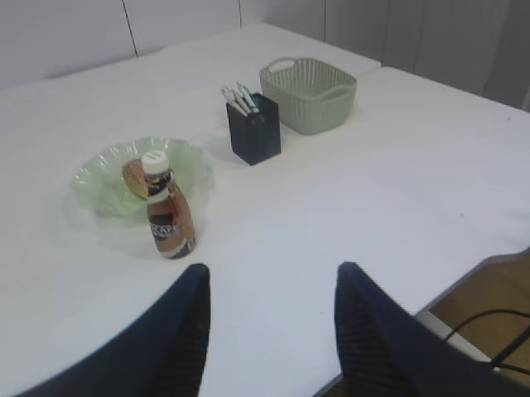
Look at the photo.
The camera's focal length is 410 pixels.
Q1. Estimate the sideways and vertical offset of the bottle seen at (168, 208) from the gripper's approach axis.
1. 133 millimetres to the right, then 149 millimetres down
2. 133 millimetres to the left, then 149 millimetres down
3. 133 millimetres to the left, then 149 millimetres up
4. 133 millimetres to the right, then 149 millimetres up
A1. 2.

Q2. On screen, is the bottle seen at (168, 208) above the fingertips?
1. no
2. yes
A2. 2.

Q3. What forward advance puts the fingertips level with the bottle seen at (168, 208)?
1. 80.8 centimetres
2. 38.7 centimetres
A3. 2.

